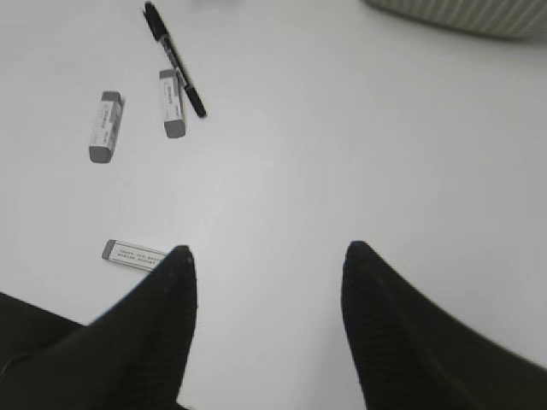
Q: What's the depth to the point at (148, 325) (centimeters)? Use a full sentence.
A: The point at (148, 325) appears at a camera distance of 7.8 cm.
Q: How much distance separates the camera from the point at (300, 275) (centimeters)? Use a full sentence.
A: The z-distance from the camera to the point at (300, 275) is 30.6 cm.
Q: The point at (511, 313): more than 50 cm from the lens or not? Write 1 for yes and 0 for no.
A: 0
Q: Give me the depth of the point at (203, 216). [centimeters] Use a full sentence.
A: The point at (203, 216) sits 32.5 cm from the camera.
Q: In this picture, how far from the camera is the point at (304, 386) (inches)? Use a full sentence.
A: The point at (304, 386) is at a depth of 11.0 in.
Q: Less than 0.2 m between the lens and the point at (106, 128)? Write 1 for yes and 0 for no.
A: 0
